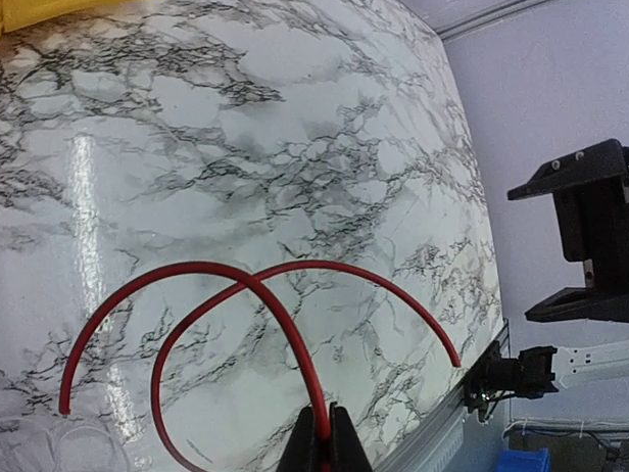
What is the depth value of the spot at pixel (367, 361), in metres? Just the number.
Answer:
0.324
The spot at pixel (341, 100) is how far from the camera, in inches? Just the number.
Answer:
14.2
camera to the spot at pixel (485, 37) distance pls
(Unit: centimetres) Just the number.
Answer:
68.1
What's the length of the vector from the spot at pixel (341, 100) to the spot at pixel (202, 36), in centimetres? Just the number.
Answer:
17.0
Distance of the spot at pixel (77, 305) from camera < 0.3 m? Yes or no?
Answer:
yes
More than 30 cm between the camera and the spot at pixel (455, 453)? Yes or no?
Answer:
yes
